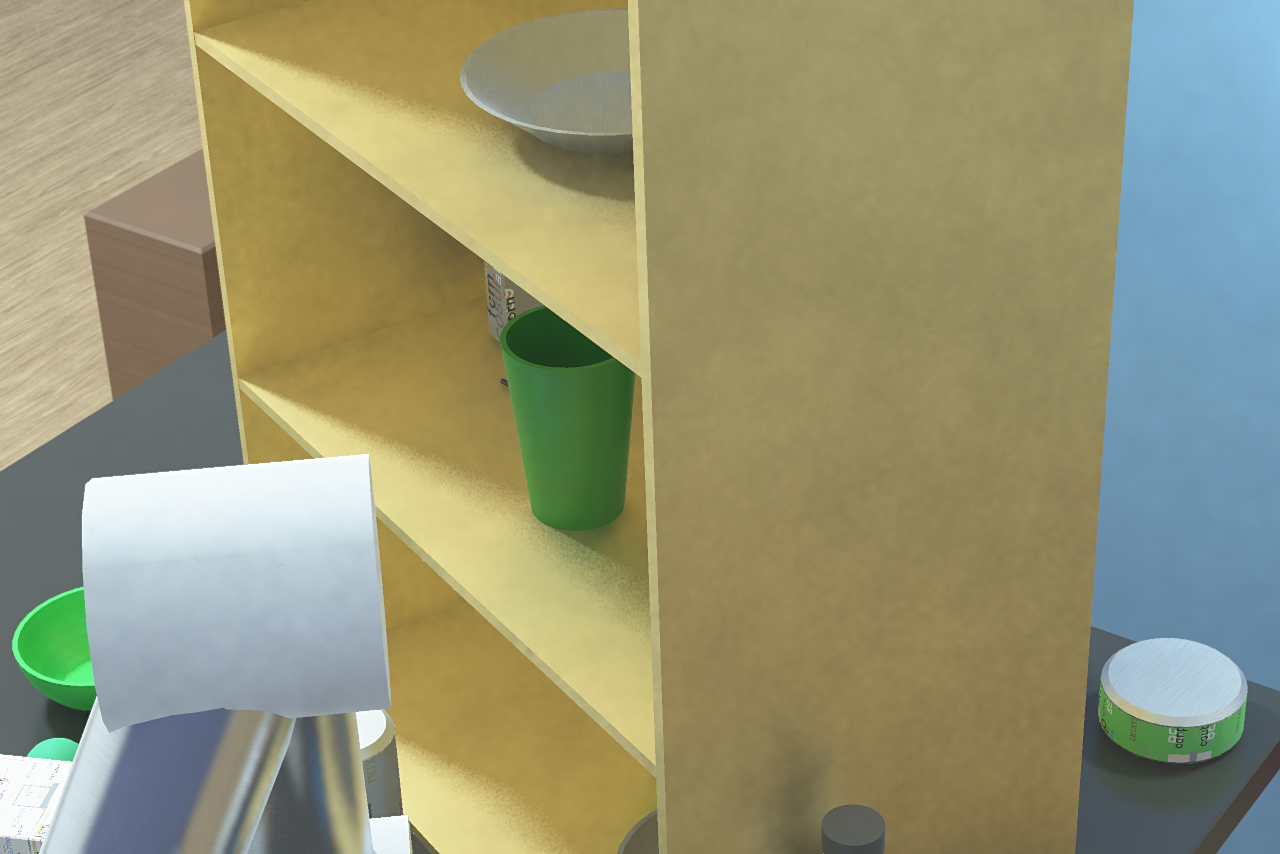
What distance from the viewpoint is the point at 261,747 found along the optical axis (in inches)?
44.25

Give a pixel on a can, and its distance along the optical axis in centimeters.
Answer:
(1172,701), 156.4 centimeters

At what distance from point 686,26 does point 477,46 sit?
14.73 inches

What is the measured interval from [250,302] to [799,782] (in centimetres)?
45.4

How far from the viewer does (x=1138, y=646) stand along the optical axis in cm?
161.0

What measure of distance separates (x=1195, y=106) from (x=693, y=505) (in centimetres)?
73.0

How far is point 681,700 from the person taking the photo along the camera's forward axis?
1212 millimetres

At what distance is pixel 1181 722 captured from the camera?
1.550m

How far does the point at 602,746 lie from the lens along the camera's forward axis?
1589 millimetres

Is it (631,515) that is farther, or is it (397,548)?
(397,548)

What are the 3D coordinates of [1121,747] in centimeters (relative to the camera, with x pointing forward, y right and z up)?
(157.8, 28.2, -18.8)

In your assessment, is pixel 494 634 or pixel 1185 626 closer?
pixel 494 634

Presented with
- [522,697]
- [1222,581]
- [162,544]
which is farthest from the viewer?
[1222,581]

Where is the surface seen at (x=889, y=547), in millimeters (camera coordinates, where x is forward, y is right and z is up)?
(1246, 116, -56)

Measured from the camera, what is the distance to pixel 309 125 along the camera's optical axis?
134.0 cm

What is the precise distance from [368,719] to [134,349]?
1.748 meters

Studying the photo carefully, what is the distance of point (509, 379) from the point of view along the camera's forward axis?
4.481ft

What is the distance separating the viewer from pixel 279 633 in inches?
42.80
